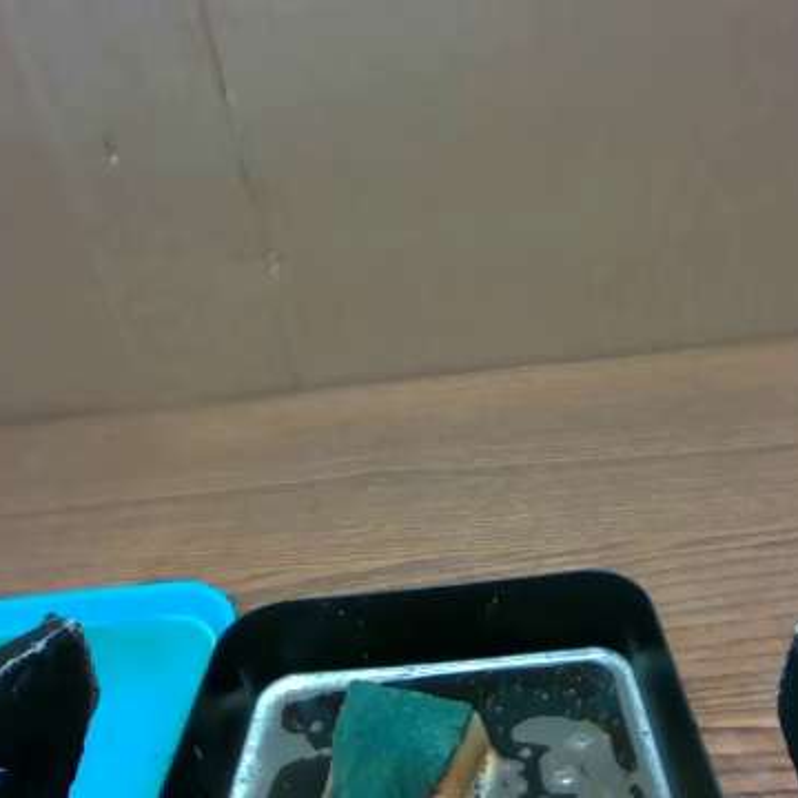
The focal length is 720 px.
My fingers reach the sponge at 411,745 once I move 8mm to the left, 154mm down and 113mm forward.
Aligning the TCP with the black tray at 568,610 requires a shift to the right.
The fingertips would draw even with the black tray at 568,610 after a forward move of 179mm.
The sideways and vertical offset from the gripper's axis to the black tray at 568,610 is 59mm to the right and 148mm down.
